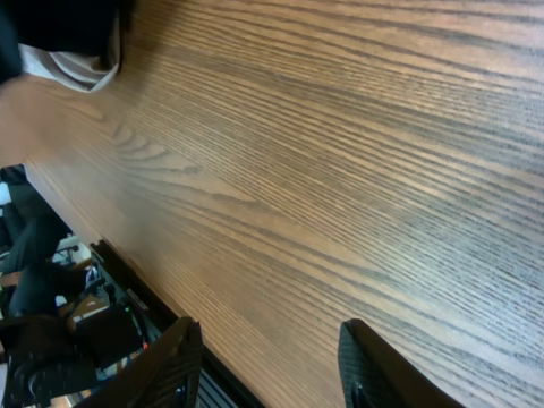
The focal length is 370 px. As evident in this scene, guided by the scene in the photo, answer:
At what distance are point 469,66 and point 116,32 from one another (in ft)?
1.01

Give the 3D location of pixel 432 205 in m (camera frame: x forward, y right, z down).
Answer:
(0.178, 0.078, 0.001)

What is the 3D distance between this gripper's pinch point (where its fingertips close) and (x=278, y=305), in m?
0.20

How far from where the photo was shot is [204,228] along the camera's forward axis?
330 millimetres

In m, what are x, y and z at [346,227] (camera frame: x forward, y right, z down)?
(0.219, 0.044, 0.014)

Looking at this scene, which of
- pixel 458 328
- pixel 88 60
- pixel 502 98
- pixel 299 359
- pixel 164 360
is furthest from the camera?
pixel 88 60

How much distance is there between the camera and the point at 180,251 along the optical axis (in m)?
0.37

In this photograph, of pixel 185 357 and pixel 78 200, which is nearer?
pixel 185 357

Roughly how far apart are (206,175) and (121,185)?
0.587ft

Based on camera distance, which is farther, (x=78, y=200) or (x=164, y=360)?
(x=78, y=200)

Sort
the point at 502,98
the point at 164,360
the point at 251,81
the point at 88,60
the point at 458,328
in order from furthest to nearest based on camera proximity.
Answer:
the point at 88,60 > the point at 251,81 > the point at 458,328 > the point at 502,98 > the point at 164,360

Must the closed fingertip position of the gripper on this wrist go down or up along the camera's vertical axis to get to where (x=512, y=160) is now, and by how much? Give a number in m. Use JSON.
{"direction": "up", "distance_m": 0.052}

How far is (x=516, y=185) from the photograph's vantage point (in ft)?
0.49

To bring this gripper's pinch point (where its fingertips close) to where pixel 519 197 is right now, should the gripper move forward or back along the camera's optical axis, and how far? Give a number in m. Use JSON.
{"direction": "forward", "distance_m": 0.056}

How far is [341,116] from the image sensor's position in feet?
0.65

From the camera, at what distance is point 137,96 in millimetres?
349

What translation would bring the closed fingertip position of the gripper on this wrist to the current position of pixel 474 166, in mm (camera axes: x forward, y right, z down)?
(65, 89, -51)

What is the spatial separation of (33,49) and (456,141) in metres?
0.36

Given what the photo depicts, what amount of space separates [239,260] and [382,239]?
5.38 inches

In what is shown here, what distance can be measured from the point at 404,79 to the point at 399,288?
0.11 metres

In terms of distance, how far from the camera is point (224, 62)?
0.827 ft

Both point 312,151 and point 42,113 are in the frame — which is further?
point 42,113

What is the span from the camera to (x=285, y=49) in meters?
0.21

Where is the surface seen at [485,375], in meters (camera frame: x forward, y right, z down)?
(0.183, 0.107, 0.086)

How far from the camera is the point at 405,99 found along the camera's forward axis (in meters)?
0.17

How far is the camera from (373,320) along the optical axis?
224 mm

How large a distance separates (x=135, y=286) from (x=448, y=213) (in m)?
0.41
